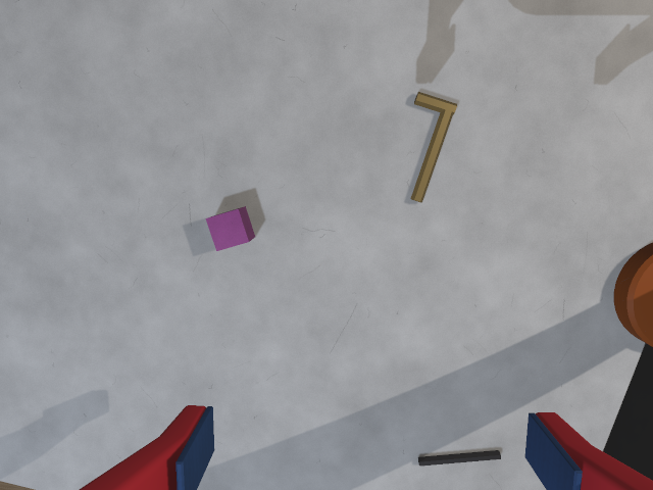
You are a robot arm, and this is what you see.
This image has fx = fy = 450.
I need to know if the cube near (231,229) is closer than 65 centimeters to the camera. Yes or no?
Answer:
Yes.
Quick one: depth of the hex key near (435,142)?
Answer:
Close to 33.9 centimeters.
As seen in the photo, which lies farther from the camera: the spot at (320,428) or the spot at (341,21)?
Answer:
Looks like the spot at (320,428).
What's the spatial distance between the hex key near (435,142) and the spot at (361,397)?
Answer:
That's roughly 22.0 centimeters.
